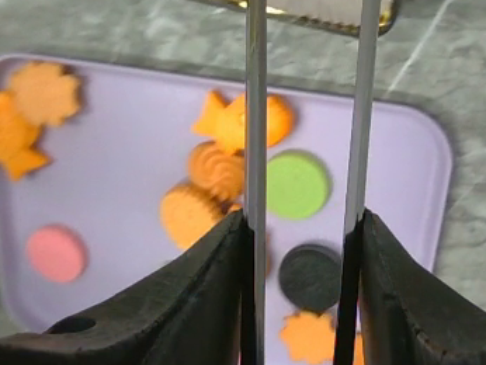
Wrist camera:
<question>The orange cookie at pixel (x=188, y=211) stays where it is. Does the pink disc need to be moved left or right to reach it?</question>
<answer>Right.</answer>
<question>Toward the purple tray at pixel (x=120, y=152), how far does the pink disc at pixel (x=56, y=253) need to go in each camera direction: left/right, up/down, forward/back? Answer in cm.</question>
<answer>Right: 5.7 cm, then up: 7.3 cm, then back: 3.1 cm.</answer>
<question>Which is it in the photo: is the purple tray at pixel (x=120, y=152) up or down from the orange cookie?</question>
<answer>Up.</answer>
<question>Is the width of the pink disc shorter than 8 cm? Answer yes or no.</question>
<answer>Yes.</answer>
